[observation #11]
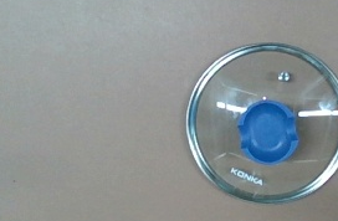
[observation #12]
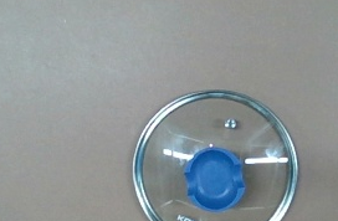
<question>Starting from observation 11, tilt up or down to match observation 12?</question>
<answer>Up.</answer>
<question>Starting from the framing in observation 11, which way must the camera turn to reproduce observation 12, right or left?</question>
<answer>Right.</answer>
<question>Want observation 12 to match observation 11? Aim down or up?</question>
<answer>Down.</answer>
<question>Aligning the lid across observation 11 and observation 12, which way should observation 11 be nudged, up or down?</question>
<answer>Down.</answer>
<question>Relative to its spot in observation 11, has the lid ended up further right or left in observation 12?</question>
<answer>Left.</answer>
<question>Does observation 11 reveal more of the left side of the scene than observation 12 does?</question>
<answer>Yes.</answer>
